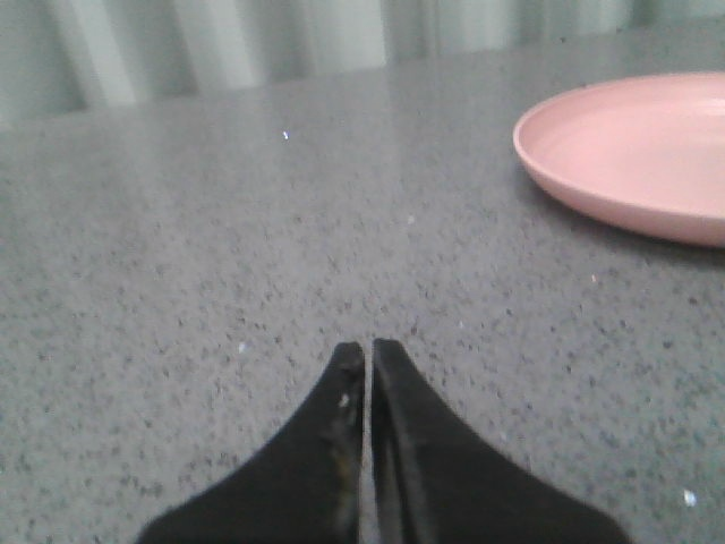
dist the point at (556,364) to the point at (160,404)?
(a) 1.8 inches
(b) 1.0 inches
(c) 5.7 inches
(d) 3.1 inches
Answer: (c)
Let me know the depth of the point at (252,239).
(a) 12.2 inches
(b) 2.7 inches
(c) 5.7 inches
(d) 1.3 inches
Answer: (a)
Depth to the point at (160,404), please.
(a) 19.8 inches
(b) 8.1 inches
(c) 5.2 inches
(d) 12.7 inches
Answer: (b)
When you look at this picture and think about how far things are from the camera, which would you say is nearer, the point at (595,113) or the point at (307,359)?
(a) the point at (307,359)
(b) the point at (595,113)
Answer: (a)
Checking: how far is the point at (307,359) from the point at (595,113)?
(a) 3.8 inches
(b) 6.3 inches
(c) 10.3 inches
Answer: (c)
